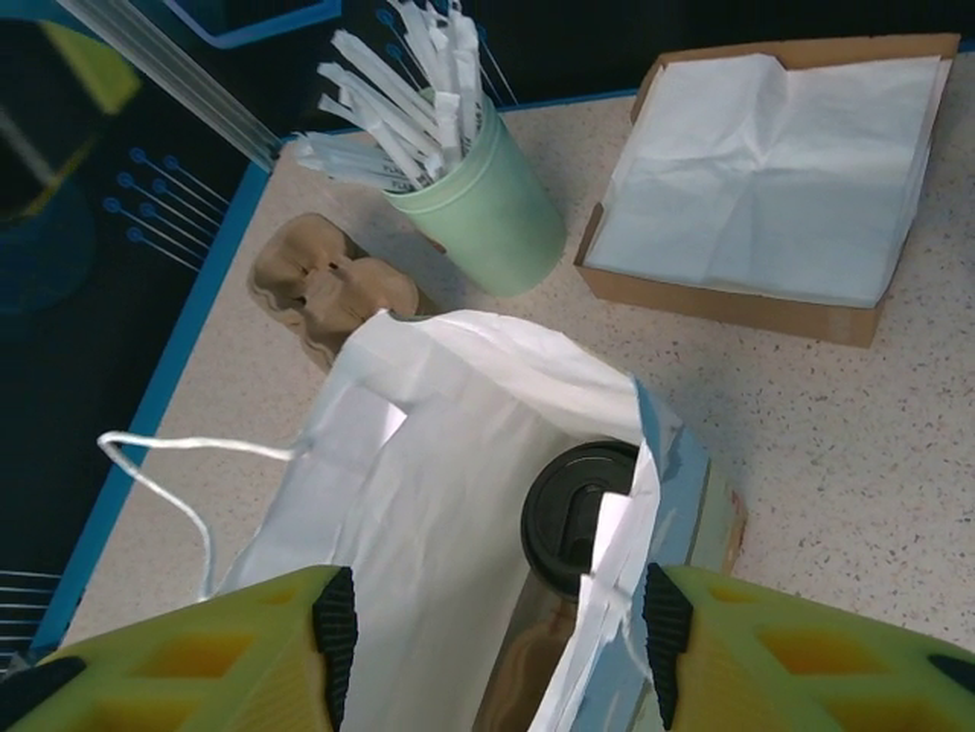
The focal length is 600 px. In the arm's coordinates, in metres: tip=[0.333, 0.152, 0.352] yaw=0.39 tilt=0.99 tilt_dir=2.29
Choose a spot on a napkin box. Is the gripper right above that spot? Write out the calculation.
Napkin box: at (850, 327)
Going straight down, the gripper lands at: (744, 643)
Offset right in the image ≈ 0.101 m
Offset up in the image ≈ 0.180 m
Image right, in the arm's axes = (cos(yaw), sin(yaw)) = (cos(0.39), sin(0.39)) = (0.925, 0.380)
Image up, in the arm's axes = (-sin(yaw), cos(yaw)) = (-0.380, 0.925)
Move = offset right × image right + offset up × image up = 0.101 × (0.925, 0.380) + 0.180 × (-0.380, 0.925) = (0.025, 0.205) m
Target = tip + move = (0.333, 0.152) + (0.025, 0.205) = (0.358, 0.357) m
Length of the move = √(0.025² + 0.205²) = 0.207 m
Lined up (within 0.02 m)? 0.207 ≥ 0.02, so no
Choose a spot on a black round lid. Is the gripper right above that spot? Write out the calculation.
Black round lid: at (559, 514)
Going straight down, the gripper lands at: (744, 643)
Offset right in the image ≈ -0.069 m
Offset up in the image ≈ 0.062 m
Image right, in the arm's axes = (cos(yaw), sin(yaw)) = (cos(0.39), sin(0.39)) = (0.925, 0.380)
Image up, in the arm's axes = (-sin(yaw), cos(yaw)) = (-0.380, 0.925)
Move = offset right × image right + offset up × image up = -0.069 × (0.925, 0.380) + 0.062 × (-0.380, 0.925) = (-0.087, 0.031) m
Target = tip + move = (0.333, 0.152) + (-0.087, 0.031) = (0.246, 0.183) m
Length of the move = √((-0.087)² + 0.031²) = 0.092 m
Lined up (within 0.02 m)? 0.092 ≥ 0.02, so no
